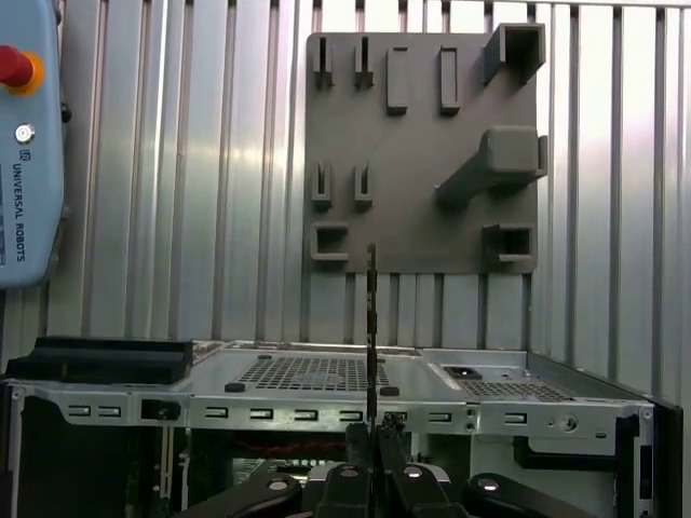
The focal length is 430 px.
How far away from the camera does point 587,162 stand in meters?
0.39

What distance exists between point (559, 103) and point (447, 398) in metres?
0.31

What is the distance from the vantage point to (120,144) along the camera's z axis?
1.265ft

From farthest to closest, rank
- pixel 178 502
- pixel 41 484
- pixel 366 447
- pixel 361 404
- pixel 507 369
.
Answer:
pixel 507 369 > pixel 178 502 > pixel 41 484 > pixel 361 404 > pixel 366 447

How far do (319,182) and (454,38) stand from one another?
182 mm

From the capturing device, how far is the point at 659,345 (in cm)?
38.0

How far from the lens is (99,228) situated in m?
0.38

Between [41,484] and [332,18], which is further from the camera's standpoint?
[332,18]

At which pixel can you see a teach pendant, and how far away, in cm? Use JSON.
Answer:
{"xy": [26, 141], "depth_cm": 34.0}

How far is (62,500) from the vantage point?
0.920ft

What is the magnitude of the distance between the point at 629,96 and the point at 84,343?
48.0 cm

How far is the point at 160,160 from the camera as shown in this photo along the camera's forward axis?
386mm

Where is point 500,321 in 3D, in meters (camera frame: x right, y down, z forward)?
(0.140, 0.050, 0.382)

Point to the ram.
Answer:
(371,323)

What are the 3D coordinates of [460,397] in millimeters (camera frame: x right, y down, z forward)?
(60, 69, 220)

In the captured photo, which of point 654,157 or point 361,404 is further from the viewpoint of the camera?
point 654,157

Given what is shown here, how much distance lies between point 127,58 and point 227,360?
29.6 cm

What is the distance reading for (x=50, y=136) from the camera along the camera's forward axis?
1.119 feet

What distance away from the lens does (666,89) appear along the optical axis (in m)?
0.39
